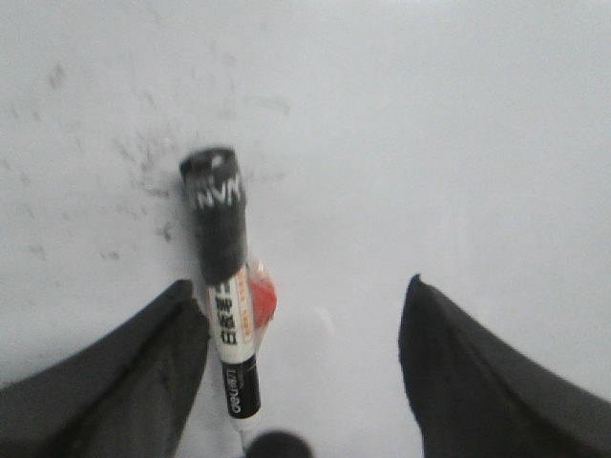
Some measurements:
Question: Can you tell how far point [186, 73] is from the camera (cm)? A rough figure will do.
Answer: 17

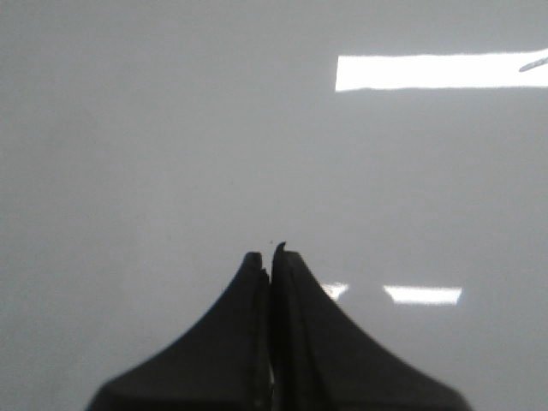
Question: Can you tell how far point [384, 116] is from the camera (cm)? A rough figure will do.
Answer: 41

